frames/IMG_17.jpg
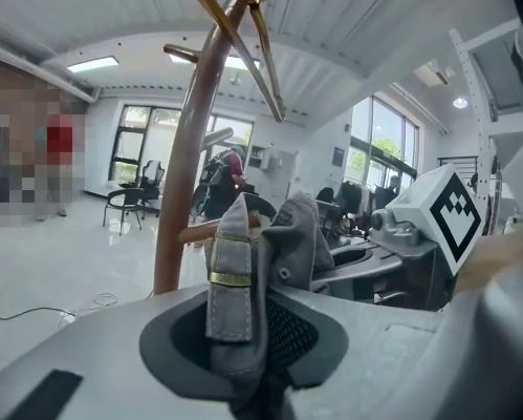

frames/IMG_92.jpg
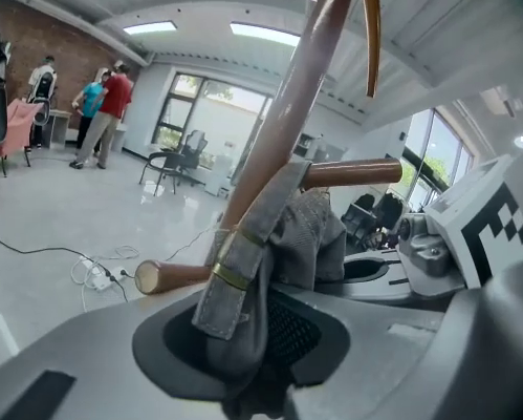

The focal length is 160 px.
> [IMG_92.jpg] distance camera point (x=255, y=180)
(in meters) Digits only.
0.130
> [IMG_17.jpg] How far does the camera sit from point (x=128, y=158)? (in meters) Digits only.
3.052
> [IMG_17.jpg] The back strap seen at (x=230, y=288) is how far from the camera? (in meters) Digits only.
0.080
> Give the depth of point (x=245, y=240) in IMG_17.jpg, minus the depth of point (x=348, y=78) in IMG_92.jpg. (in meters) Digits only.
-1.911
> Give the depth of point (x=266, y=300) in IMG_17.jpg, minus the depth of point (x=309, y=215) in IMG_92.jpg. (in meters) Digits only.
-0.020
